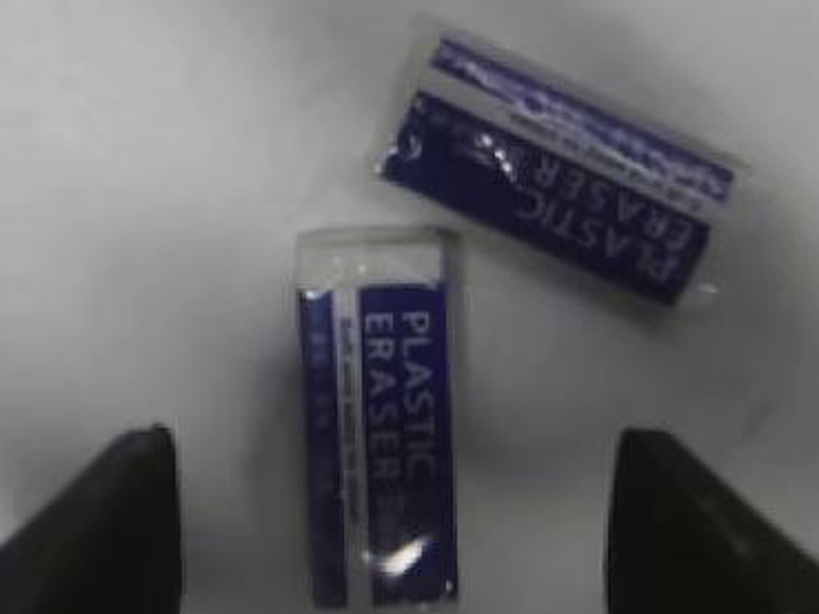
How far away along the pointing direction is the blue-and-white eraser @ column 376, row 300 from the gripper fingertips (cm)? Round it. 3 cm.
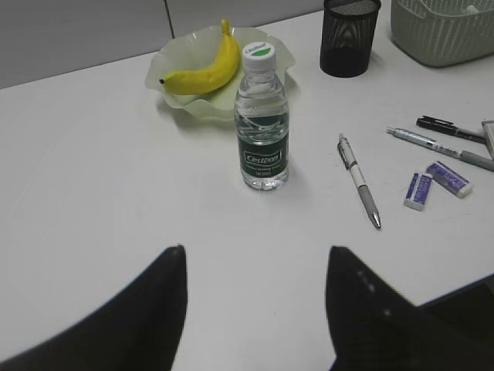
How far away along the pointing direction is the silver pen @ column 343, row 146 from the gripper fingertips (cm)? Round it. 37 cm.
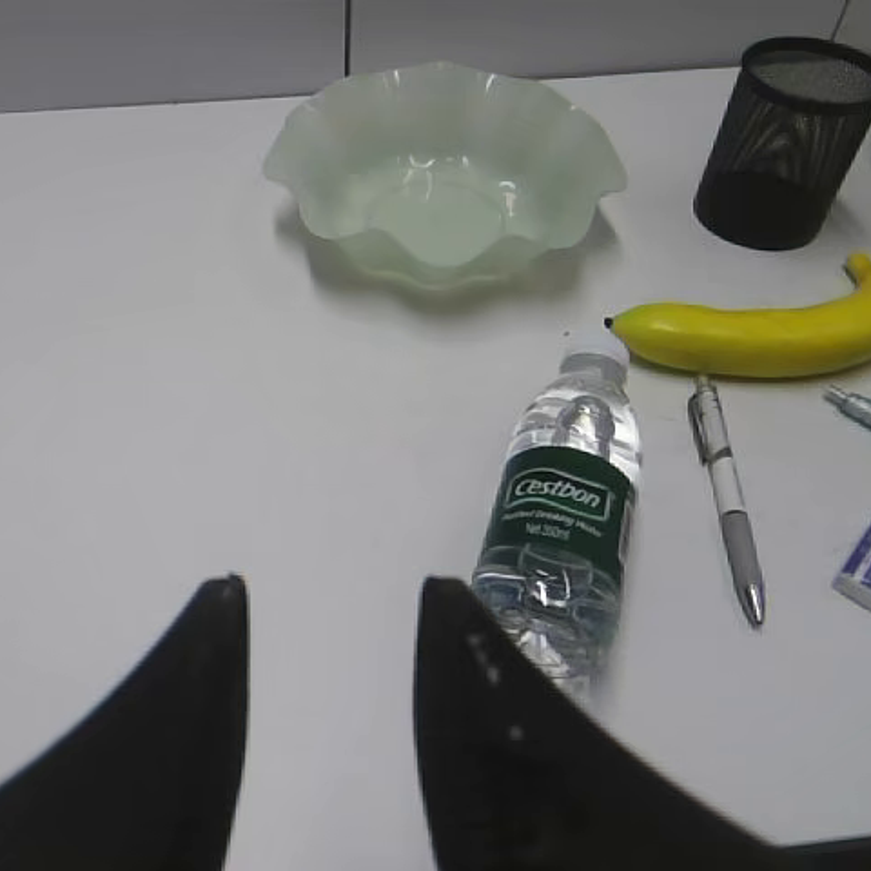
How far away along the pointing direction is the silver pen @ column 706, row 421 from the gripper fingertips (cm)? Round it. 33 cm.
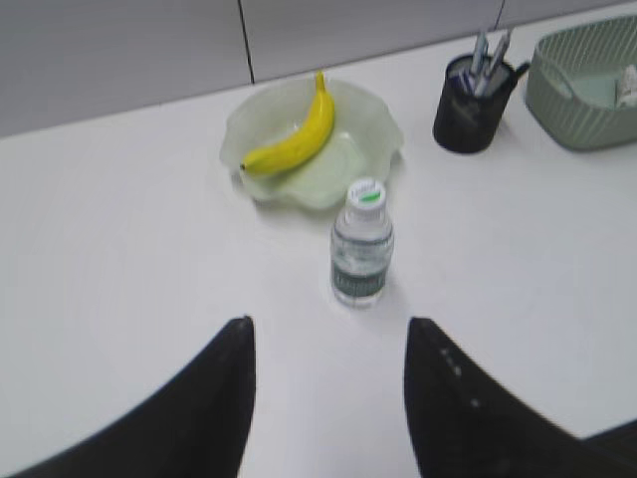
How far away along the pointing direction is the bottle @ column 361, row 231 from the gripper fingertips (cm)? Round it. 28 cm.
